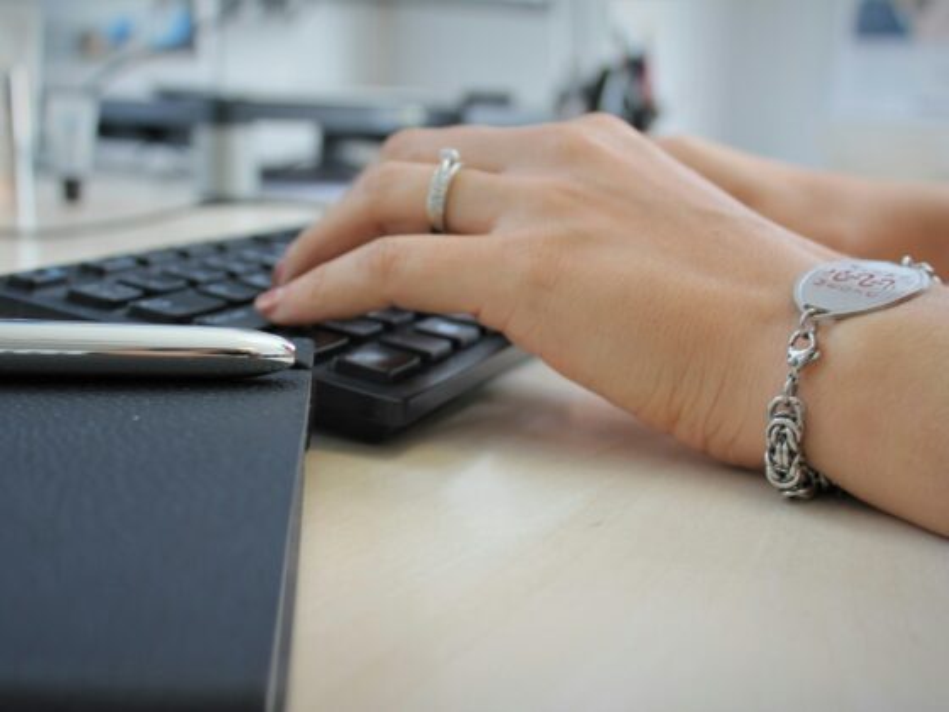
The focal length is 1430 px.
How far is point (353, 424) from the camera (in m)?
0.296
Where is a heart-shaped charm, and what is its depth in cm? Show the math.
Location: (858, 287)
Endpoints: (795, 294), (931, 278)
Apparent size = √((931 - 795)² + (294 - 278)²) = 137 px
Actual size ≈ 2.9 cm
Depth = focal length × actual size / apparent size = 1430 × 2.9 / 137 = 30.3 cm
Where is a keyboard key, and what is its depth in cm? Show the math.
Location: (175, 307)
Endpoints: (131, 311), (224, 302)
Apparent size = √((224 - 131)² + (311 - 302)²) = 93 px
Actual size ≈ 2.1 cm
Depth = focal length × actual size / apparent size = 1430 × 2.1 / 93 = 32.3 cm
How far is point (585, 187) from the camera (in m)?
0.339
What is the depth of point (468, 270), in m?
0.321
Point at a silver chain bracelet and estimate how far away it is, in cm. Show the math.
Location: (804, 350)
Endpoints: (770, 482), (870, 261)
Apparent size = √((870 - 770)² + (482 - 261)²) = 243 px
Actual size ≈ 5.0 cm
Depth = focal length × actual size / apparent size = 1430 × 5.0 / 243 = 29.4 cm
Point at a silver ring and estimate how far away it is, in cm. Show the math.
Location: (441, 189)
Endpoints: (432, 231), (449, 150)
Apparent size = √((449 - 432)² + (231 - 150)²) = 83 px
Actual size ≈ 2.0 cm
Depth = focal length × actual size / apparent size = 1430 × 2.0 / 83 = 34.5 cm
